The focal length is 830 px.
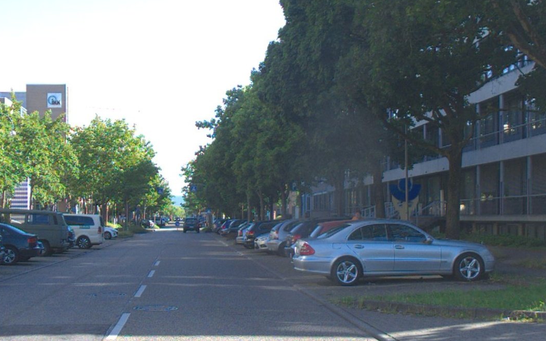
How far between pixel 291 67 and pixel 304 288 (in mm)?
10838

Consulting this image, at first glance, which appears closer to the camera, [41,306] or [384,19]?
[41,306]

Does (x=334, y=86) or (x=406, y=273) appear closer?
(x=406, y=273)

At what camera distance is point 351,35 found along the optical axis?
2776 centimetres

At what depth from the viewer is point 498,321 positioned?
1166 cm

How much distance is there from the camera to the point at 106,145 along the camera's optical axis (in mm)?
74661

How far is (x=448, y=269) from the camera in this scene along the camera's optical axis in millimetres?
19696

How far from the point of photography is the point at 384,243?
64.2 feet

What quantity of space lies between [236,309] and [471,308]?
4060 mm

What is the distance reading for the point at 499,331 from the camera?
10851mm

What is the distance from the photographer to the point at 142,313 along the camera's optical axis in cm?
1359

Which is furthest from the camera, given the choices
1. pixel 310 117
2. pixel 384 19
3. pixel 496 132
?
pixel 496 132

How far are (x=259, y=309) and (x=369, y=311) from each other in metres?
1.89

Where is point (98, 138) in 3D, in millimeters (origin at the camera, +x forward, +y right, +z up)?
(77176, -16326, 2876)

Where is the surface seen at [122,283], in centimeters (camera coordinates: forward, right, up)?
(2015, -369, -264)

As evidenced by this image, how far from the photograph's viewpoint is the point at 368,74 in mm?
21672

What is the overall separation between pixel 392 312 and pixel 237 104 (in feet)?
144

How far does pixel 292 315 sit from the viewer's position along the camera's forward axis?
13.7m

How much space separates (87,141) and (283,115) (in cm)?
5177

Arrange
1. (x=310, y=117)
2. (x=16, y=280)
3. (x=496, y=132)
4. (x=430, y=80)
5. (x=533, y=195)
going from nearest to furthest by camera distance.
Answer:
1. (x=16, y=280)
2. (x=430, y=80)
3. (x=310, y=117)
4. (x=533, y=195)
5. (x=496, y=132)

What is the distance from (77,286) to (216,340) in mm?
9569

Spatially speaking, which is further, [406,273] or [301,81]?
[301,81]

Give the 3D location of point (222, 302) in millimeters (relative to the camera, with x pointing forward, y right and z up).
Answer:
(15725, -945, -2378)
